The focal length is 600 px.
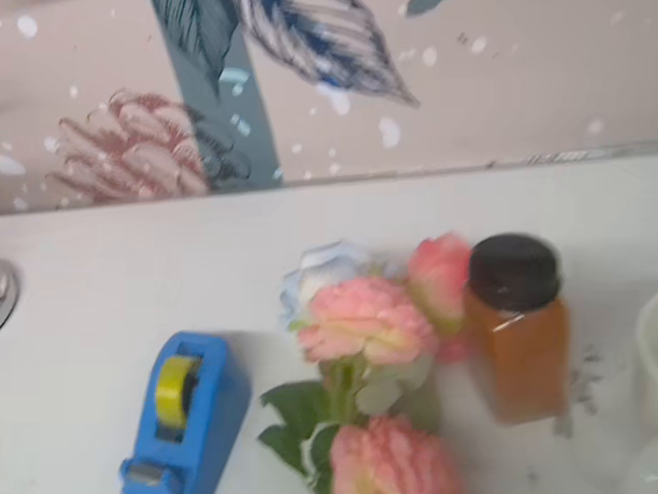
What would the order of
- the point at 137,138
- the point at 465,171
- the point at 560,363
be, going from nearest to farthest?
the point at 560,363 → the point at 465,171 → the point at 137,138

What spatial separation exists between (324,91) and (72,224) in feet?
1.04

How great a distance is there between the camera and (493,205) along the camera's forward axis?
21.87 inches

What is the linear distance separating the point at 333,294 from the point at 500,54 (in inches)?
11.69

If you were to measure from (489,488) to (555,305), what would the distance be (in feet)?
0.35

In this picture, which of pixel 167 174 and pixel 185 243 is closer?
pixel 185 243

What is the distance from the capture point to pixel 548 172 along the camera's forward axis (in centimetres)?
57.6

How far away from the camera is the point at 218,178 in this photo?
0.68 metres

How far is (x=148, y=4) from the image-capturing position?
561mm

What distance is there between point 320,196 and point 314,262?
0.569ft

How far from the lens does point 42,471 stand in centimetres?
42.8

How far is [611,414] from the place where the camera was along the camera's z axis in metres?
0.41

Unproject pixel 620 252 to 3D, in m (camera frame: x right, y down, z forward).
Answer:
(0.191, 0.001, 0.500)

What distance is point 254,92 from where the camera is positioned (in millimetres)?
610

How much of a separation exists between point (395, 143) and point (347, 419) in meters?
0.32

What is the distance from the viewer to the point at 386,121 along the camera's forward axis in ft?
2.02

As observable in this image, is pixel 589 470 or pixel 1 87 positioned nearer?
pixel 589 470

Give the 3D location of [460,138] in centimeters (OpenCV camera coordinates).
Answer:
(11.3, -9.8, 61.9)

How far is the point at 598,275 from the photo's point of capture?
489 millimetres

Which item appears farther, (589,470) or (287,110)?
(287,110)

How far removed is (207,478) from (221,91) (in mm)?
366

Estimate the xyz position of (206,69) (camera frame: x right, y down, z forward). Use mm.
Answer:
(-126, -171, 600)

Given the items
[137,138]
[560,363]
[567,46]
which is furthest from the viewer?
[137,138]
